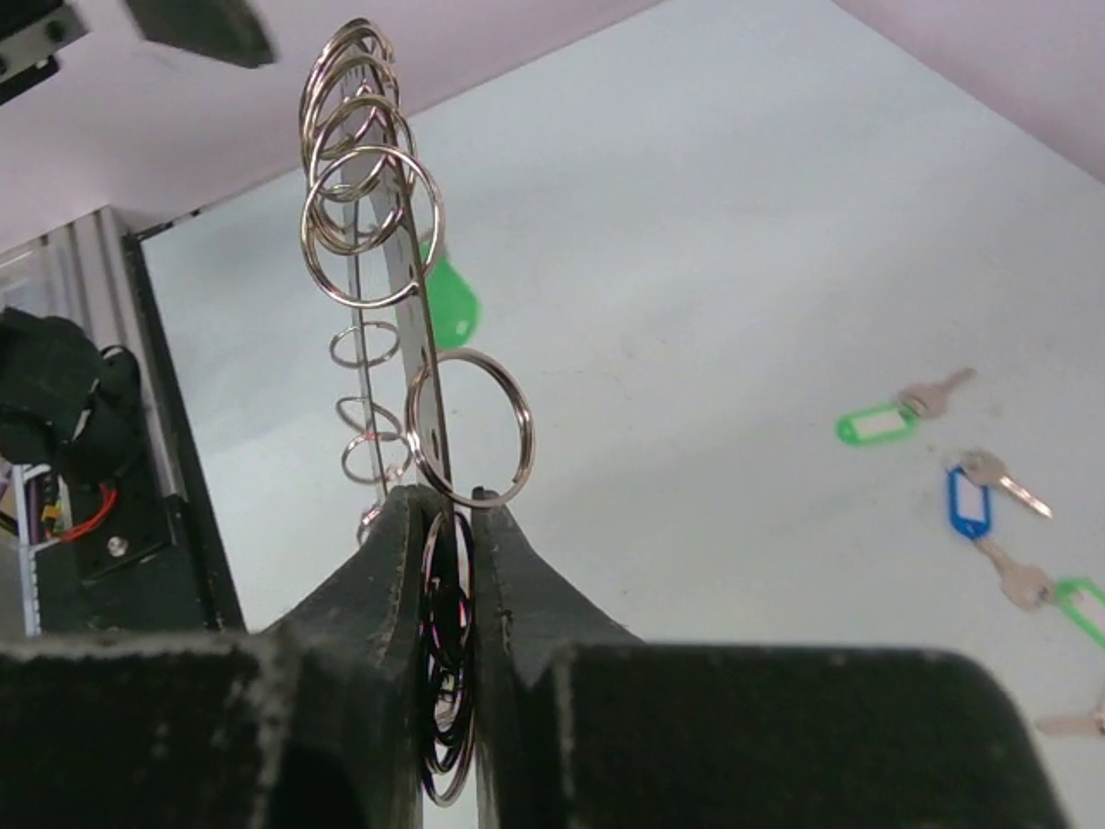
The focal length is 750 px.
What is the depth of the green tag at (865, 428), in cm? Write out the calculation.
True size ≈ 5.0 cm
Opposite edges: (838, 435), (914, 416)
Apparent size = √((914 − 838)² + (435 − 416)²) = 78 px
Depth = focal length × true size / apparent size = 750 × 5.0 / 78 = 48.1 cm
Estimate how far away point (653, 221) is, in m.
0.611
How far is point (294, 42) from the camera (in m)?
0.716
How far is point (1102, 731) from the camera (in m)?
0.381
